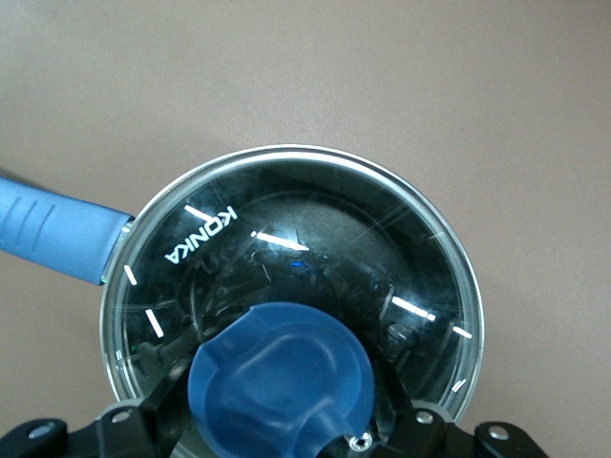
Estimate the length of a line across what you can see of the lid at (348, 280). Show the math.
True span ≈ 16.5 cm
Opposite edges: (111, 266), (477, 289)
Apparent span = √((477 − 111)² + (289 − 266)²) = 367 px
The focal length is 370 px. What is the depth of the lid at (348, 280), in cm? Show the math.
Depth = focal length × true span ÷ apparent span = 370 × 16.5 ÷ 367 = 16.6 cm
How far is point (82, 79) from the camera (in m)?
0.250
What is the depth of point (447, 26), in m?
0.242
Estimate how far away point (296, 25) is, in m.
0.245
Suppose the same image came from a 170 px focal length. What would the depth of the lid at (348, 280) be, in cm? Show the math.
Depth = focal length × true span ÷ apparent span = 170 × 16.5 ÷ 367 = 7.6 cm
